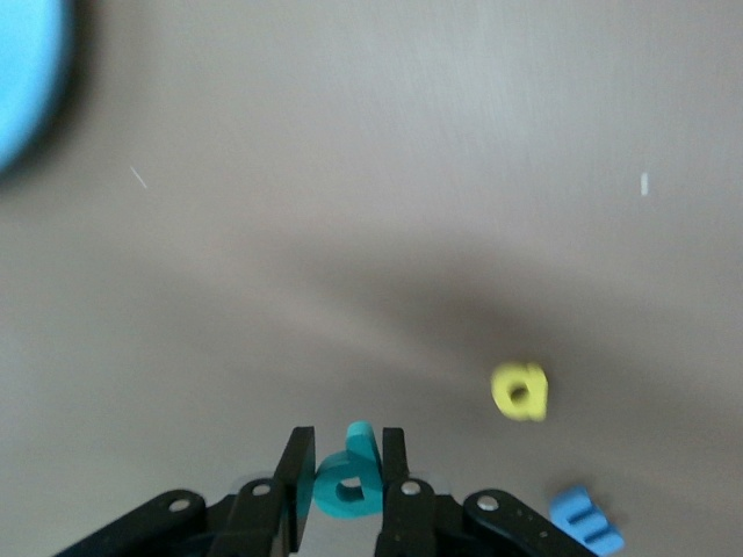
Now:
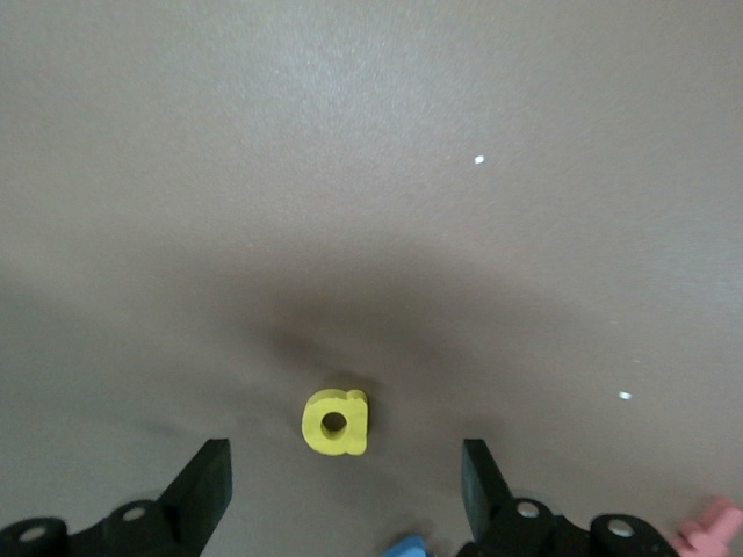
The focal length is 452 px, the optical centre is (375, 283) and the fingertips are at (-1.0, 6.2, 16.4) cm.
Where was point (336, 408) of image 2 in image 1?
[523, 381]
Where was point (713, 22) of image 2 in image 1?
out of view
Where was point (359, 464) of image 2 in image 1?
[537, 428]
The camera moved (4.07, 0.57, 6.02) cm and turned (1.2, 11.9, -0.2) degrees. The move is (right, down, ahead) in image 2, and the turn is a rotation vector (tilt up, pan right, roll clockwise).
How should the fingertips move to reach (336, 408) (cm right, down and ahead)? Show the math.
Match in image 1: (523, 381)
Lens distortion: small
With the camera's turn undone = (523, 381) rotated by (-1.2, -11.9, 0.2) degrees = (424, 387)
Shift in x = 424 − 336 = 88 px
Pixels from centre = 424 − 375 = 49 px
Depth = (focal length × move right − pixels from centre × move ahead) ÷ shift = (452 × 4.07 − 49 × 6.02) ÷ 88 = (1839.64 − 294.98) ÷ 88 = 1544.66 ÷ 88 = 17.6 cm
Right of the camera = (x − centre x) × depth ÷ focal length = (336 − 375) × 17.6 ÷ 452 = -1.5 cm
Down from the camera = (y − centre y) × depth ÷ focal length = (408 − 283) × 17.6 ÷ 452 = 4.9 cm
Offset = (right, down, depth) − fingertips = (-1.5, 4.9, 17.6) − (-1.0, 6.2, 16.4) = (-0.5, -1.3, 1.2) cm
If I closed now, would that point be between the fingertips? maybe
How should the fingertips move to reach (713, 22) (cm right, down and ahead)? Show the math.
Match in image 1: out of view, so can't triangulate
Depth by eye ≈ 15.5 cm
Right of the camera = (x − centre x) × depth ÷ focal length = (713 − 375) × 15.5 ÷ 452 = 11.6 cm
Down from the camera = (y − centre y) × depth ÷ focal length = (22 − 283) × 15.5 ÷ 452 = -9.0 cm
Offset = (right, down, depth) − fingertips = (11.6, -9.0, 15.5) − (-1.0, 6.2, 16.4) = (12.6, -15.2, -0.9) cm
If I closed now, would that point be between the fingertips? no
